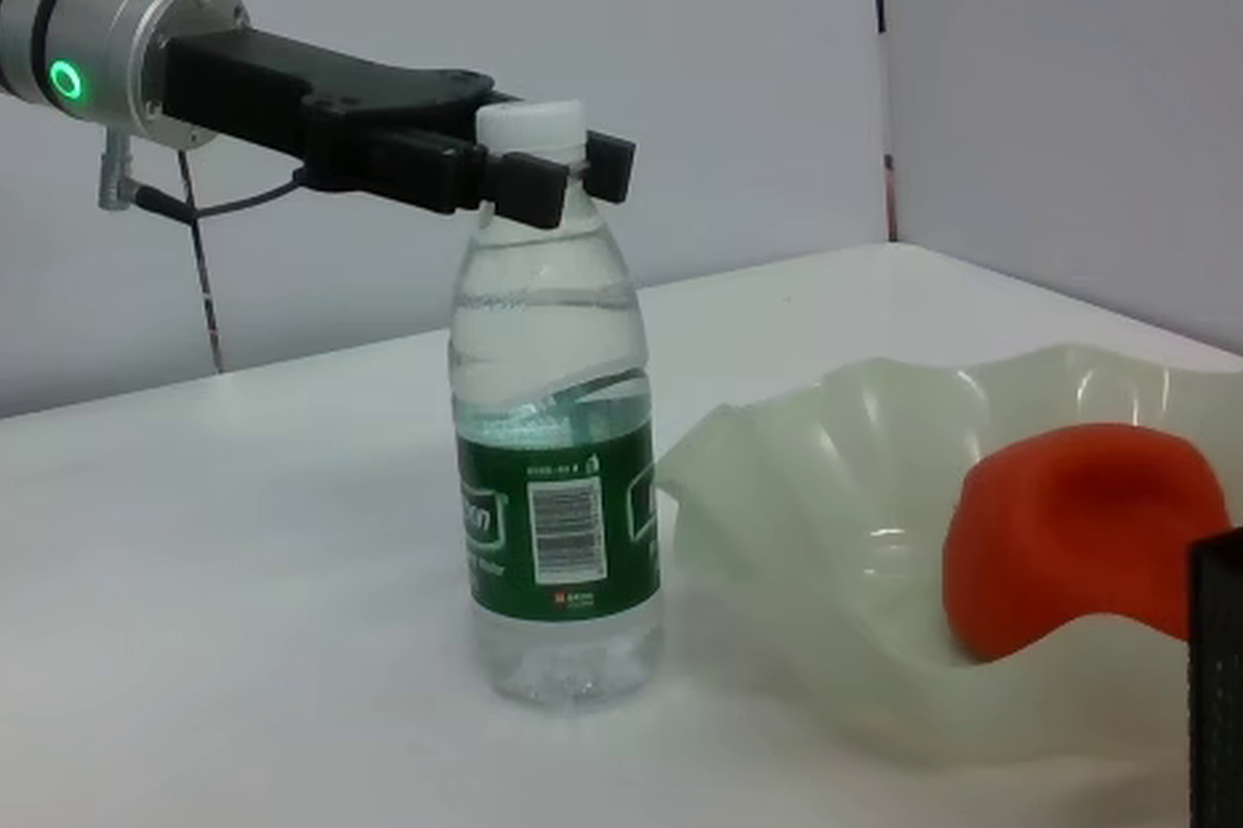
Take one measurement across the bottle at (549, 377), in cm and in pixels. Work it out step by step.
True size ≈ 17.8 cm
Edge pixels: (532, 105), (570, 706)
Apparent size = √((570 − 532)² + (706 − 105)²) = 602 px
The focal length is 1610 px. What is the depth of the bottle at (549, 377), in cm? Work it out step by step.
Distance from the camera = focal length × true size ÷ apparent size = 1610 × 17.8 ÷ 602 = 47.6 cm
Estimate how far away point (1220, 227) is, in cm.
70.9
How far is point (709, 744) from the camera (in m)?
0.460
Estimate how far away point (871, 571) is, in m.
0.537
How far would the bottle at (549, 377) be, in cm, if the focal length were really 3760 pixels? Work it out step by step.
Distance from the camera = focal length × true size ÷ apparent size = 3760 × 17.8 ÷ 602 = 111.2 cm
